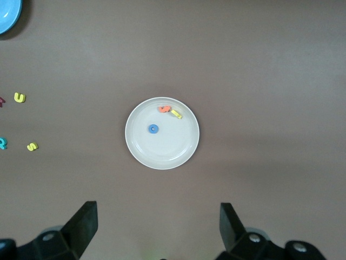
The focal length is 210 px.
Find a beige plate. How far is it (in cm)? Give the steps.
Location: (162, 154)
Edge pixels: (125, 133), (199, 133)
Apparent size = 199 - 125 = 74 px
Real size ≈ 20.0 cm
Depth = focal length * real size / apparent size = 210 * 20.0 / 74 = 56.8 cm
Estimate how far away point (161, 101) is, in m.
0.553
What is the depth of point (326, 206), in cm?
61.7
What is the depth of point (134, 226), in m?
0.647
